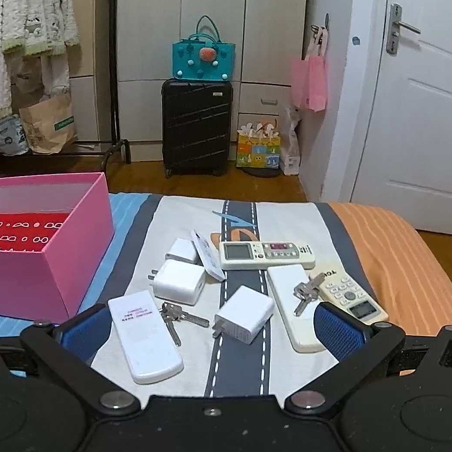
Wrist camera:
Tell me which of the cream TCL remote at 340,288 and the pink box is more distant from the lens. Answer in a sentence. It's the cream TCL remote.
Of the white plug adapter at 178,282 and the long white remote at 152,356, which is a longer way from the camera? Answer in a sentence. I think the white plug adapter.
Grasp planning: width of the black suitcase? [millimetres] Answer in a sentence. It's about 350mm across.
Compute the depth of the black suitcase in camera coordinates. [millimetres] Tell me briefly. 1550mm.
